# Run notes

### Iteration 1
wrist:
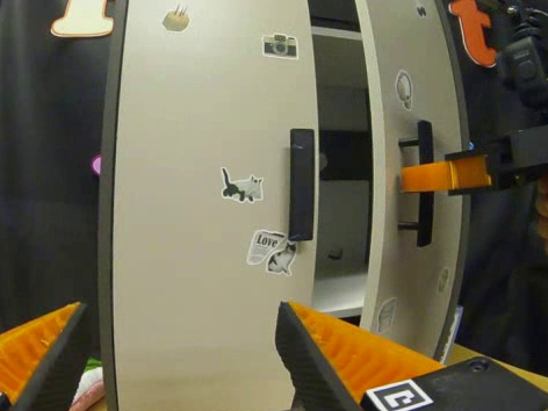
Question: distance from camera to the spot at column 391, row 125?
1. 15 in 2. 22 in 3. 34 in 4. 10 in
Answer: 1. 15 in

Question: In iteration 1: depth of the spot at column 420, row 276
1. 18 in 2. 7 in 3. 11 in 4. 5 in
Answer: 1. 18 in


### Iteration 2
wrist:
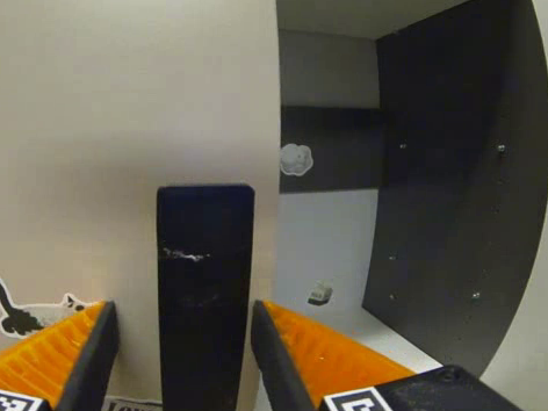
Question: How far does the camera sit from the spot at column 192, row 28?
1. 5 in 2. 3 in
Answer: 1. 5 in


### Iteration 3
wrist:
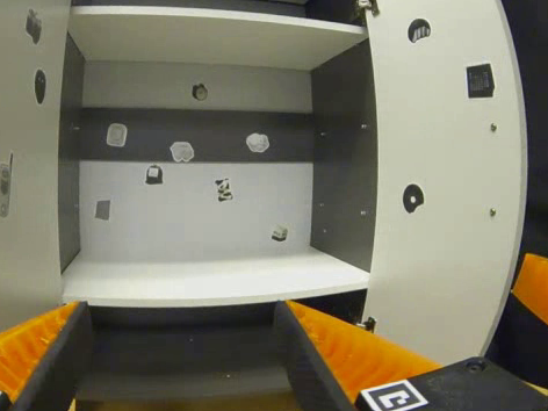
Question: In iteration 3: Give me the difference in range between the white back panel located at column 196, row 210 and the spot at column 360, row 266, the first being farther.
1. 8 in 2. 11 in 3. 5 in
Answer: 3. 5 in

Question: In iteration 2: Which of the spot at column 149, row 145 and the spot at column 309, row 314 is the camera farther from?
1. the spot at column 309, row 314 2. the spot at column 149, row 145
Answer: 1. the spot at column 309, row 314

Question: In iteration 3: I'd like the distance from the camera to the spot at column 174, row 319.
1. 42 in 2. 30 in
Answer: 2. 30 in

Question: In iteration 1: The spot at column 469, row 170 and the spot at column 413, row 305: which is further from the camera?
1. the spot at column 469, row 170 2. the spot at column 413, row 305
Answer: 2. the spot at column 413, row 305

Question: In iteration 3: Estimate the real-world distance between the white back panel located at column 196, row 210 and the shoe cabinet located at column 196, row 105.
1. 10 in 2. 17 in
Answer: 1. 10 in

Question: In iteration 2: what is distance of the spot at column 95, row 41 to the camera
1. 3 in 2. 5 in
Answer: 2. 5 in

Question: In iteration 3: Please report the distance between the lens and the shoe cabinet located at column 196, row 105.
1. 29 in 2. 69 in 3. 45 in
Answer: 1. 29 in

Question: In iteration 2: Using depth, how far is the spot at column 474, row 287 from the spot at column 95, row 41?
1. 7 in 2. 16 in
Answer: 2. 16 in

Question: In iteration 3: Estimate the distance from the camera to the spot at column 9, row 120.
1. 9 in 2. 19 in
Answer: 1. 9 in

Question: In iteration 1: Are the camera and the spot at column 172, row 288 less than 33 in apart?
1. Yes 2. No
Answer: 1. Yes

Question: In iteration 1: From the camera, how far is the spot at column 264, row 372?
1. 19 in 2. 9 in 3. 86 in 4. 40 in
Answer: 1. 19 in

